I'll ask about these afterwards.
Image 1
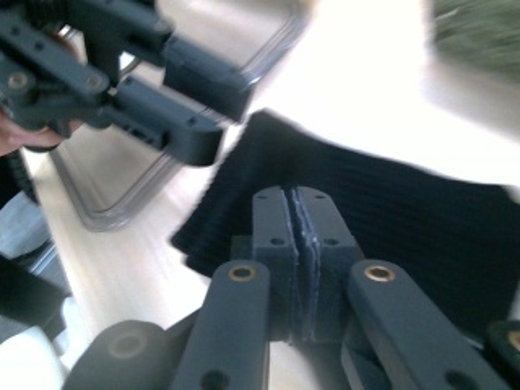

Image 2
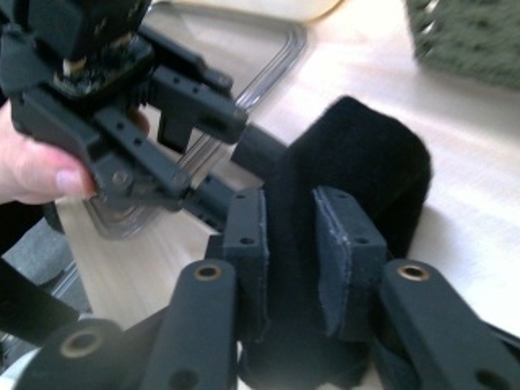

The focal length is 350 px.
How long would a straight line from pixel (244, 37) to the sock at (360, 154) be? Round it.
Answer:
Approx. 23 cm
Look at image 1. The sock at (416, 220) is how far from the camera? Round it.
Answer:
Approx. 12 cm
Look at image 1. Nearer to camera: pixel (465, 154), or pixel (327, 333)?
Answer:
Pixel (327, 333)
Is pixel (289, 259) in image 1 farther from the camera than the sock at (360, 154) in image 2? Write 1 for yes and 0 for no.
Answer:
0
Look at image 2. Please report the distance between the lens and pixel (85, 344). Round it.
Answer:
Approx. 6 cm
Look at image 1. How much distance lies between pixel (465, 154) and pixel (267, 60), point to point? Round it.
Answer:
Approx. 13 cm
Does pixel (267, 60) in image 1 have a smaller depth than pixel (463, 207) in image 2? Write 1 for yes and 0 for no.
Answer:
0
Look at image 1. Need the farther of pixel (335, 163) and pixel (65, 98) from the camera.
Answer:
Pixel (335, 163)
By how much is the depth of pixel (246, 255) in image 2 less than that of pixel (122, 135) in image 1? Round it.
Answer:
19 cm
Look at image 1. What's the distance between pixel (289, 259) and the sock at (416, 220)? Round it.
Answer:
Approx. 7 cm
